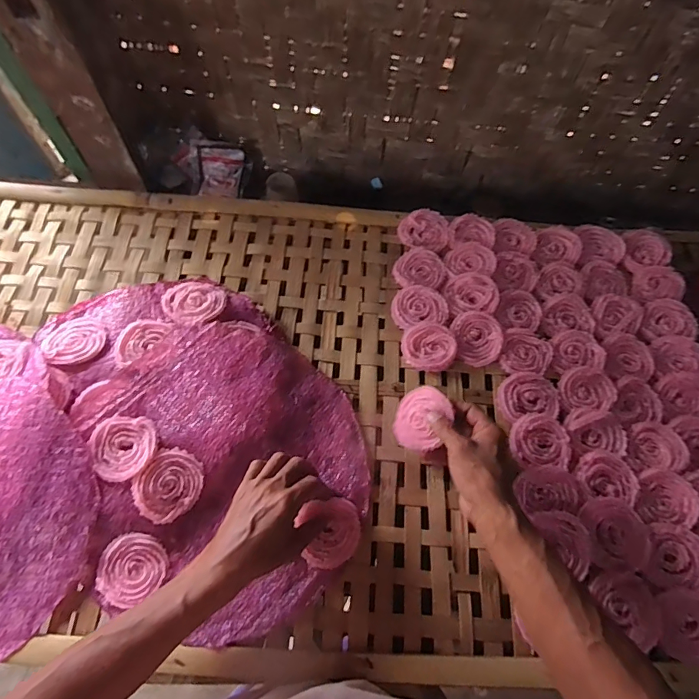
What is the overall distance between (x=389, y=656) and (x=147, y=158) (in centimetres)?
80.0

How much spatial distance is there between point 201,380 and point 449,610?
15.12 inches

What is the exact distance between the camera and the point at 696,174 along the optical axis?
0.77m

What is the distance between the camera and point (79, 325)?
56.6cm

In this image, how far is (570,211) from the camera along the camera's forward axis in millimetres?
851

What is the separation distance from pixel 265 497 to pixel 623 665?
326 mm

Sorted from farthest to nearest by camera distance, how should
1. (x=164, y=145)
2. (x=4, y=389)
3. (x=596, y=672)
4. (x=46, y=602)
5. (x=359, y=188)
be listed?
(x=359, y=188), (x=164, y=145), (x=4, y=389), (x=46, y=602), (x=596, y=672)

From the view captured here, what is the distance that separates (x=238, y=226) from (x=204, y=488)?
386mm

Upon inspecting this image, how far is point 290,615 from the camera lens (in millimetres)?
445

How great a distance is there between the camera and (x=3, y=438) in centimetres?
46.7

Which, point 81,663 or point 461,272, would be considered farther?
point 461,272

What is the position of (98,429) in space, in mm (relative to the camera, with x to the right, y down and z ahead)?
(-288, 92, 492)

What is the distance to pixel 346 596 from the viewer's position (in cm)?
45.9

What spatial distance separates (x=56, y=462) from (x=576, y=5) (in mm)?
819

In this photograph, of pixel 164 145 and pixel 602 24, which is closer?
pixel 602 24

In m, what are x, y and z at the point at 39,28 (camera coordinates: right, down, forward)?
(-0.391, -0.405, 0.558)

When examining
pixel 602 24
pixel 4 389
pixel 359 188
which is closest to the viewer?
pixel 4 389

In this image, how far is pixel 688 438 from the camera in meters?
0.54

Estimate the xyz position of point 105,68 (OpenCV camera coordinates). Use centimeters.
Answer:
(-35.4, -40.8, 64.0)

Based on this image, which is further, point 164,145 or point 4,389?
point 164,145

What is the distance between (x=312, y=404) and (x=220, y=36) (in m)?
0.54

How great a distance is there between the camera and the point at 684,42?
22.37 inches

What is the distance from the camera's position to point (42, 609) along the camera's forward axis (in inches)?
16.93
